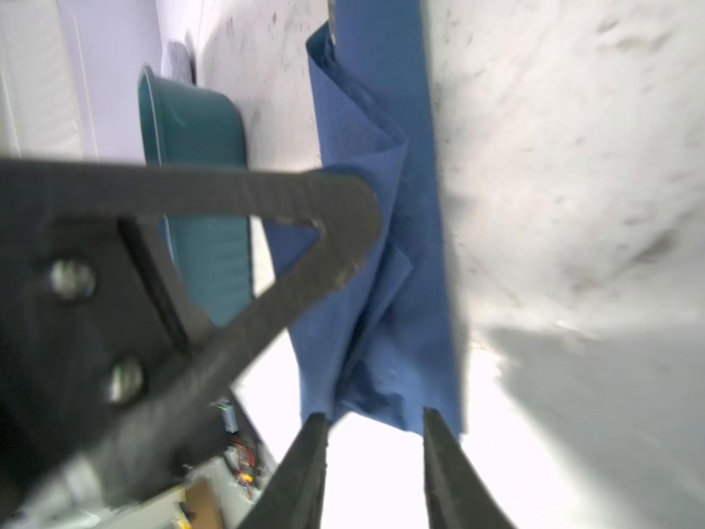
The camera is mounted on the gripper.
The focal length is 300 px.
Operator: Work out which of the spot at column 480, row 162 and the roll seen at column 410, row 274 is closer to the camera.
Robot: the spot at column 480, row 162
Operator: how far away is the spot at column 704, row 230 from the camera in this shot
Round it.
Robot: about 6 cm
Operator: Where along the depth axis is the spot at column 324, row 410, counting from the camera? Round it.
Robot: about 13 cm
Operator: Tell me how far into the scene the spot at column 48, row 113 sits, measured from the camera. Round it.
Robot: about 44 cm
